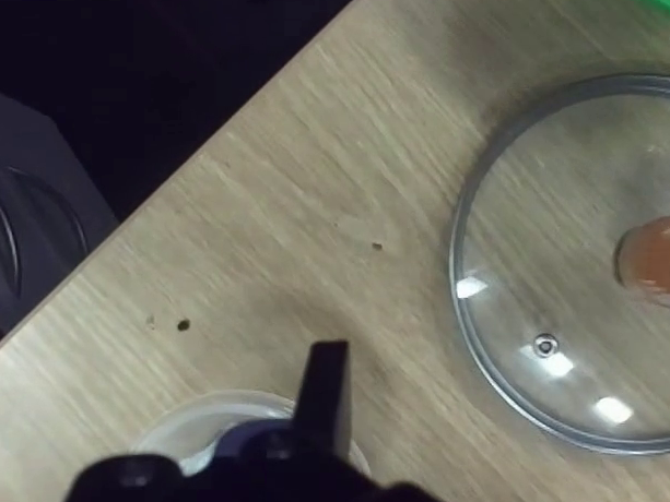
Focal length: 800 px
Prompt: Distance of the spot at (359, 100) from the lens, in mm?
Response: ~358 mm

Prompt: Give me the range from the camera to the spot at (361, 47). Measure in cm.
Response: ~35.9 cm

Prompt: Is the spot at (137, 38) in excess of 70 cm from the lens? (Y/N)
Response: Y

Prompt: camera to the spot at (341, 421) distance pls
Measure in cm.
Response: ~13.2 cm

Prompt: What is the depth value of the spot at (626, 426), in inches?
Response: ~13.6 in

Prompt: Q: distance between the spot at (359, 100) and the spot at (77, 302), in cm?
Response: ~15.1 cm

